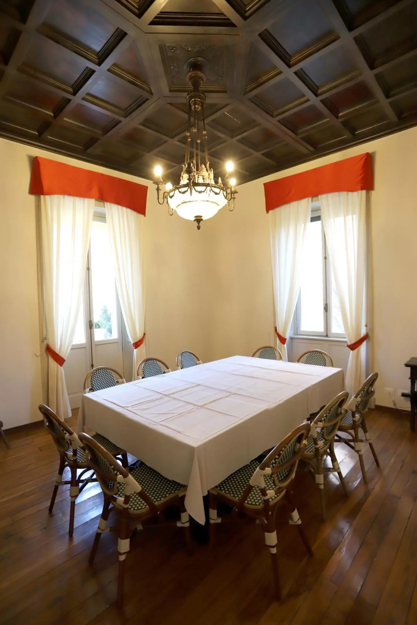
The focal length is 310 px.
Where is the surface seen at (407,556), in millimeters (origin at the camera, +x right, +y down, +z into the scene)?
(1124, 1381, 1762)

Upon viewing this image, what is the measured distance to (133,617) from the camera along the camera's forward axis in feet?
4.78

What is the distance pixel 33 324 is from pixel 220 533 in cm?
307

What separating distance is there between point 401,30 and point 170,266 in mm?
3802

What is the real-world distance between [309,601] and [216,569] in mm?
487

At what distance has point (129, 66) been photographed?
2641 millimetres

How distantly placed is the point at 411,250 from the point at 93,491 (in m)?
4.08

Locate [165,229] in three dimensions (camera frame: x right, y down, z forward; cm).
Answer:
(-70, -136, 513)

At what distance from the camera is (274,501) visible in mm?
1632

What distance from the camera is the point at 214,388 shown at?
251 cm

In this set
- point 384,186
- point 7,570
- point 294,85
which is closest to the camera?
point 7,570

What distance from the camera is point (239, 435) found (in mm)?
1814

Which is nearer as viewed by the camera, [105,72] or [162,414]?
[162,414]

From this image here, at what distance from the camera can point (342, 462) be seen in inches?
108

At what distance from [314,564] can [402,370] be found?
9.13ft

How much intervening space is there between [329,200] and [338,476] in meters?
3.33

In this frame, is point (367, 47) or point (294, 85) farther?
point (294, 85)

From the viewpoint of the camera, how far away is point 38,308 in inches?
149

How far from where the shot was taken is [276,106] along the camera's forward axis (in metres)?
3.31

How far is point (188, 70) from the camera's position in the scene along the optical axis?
2.66 m

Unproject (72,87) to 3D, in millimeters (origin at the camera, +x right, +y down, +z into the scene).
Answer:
(-1256, -2079, 2885)

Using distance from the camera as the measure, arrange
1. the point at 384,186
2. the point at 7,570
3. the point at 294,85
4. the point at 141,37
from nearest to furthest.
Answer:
the point at 7,570
the point at 141,37
the point at 294,85
the point at 384,186

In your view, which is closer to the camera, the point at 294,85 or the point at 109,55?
the point at 109,55
